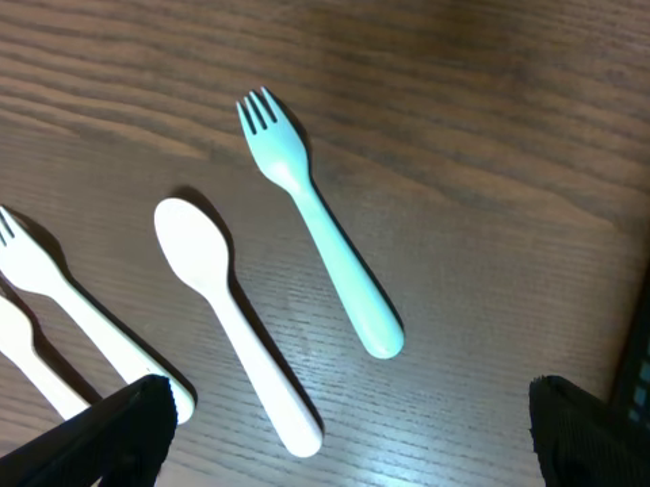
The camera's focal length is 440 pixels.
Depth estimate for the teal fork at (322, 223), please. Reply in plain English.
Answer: It's roughly 23.5 cm from the lens.
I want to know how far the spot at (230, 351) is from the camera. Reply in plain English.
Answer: Somewhere near 25.0 cm.
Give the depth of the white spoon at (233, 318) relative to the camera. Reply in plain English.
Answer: The depth is 24.2 cm.
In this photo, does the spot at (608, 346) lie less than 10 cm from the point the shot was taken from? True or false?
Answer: False
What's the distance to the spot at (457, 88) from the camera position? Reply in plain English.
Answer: Roughly 22.7 cm from the viewpoint.
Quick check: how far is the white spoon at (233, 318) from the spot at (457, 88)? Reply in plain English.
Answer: They're about 17.1 cm apart.
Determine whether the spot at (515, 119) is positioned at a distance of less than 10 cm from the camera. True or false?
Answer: False
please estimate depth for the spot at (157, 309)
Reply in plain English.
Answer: 25.2 cm from the camera.
